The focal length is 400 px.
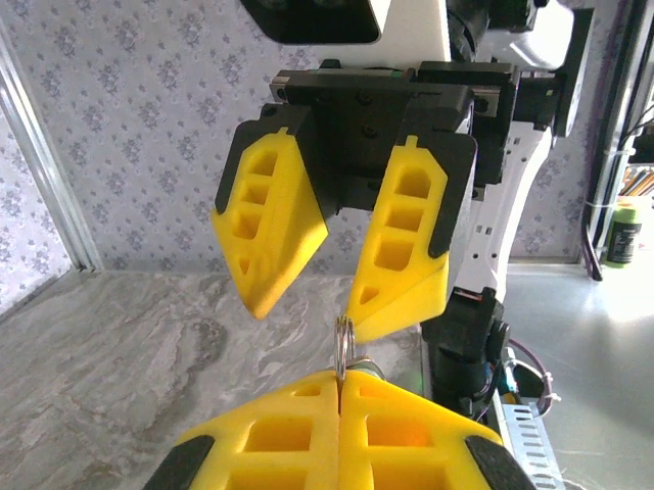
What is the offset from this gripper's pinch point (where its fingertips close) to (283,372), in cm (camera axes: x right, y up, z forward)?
(-6.7, -13.6, 45.0)

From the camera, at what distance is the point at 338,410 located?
0.072m

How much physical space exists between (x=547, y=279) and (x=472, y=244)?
348 mm

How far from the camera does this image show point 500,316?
0.426 m

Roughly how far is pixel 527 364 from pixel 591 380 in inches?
2.85

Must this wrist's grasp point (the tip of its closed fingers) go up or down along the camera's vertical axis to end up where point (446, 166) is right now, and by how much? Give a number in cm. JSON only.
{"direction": "up", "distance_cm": 5.9}

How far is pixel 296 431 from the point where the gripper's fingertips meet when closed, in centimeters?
2.2

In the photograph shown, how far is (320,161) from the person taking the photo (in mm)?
165

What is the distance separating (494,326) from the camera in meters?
0.410

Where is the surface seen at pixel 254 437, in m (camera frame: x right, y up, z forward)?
(-0.013, -0.034, 0.070)

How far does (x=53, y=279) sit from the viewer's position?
833 millimetres

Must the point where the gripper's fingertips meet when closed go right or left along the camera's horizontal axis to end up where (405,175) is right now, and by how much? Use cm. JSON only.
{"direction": "right", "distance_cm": 2.2}

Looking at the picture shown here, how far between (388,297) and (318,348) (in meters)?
0.482

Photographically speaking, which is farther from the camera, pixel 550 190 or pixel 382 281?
pixel 550 190

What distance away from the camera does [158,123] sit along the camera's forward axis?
73.5 cm

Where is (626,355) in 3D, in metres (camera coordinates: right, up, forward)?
(0.388, -0.145, 0.522)

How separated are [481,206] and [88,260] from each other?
2.799 ft

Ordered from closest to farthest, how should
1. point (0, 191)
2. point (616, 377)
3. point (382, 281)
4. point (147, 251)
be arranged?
point (382, 281) → point (616, 377) → point (0, 191) → point (147, 251)

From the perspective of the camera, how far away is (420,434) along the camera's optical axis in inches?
2.75

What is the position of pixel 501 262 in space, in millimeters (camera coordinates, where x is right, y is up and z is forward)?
(175, -18, 413)

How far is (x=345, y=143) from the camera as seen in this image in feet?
0.535

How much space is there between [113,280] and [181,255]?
142 millimetres

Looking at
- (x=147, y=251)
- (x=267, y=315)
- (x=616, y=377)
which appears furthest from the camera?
(x=147, y=251)

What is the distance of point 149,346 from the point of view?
23.93 inches

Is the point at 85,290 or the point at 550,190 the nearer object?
the point at 550,190

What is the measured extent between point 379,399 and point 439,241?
0.056m

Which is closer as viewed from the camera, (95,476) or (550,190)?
(95,476)
